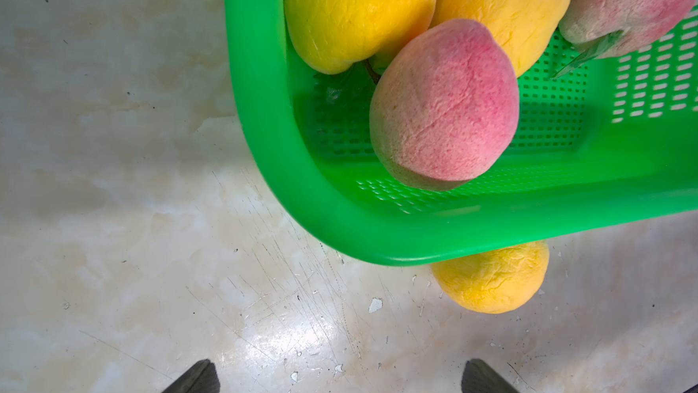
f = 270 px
The horizontal direction the yellow peach located at <492, 282> must move in the image to reach the green basket located at <265, 134> is left.
Along the camera's depth axis, the green basket located at <265, 134> relative to the yellow peach located at <492, 282> is closer.
In image terms, the vertical direction the green basket located at <265, 134> must move to reach the yellow peach located at <492, 282> is down.
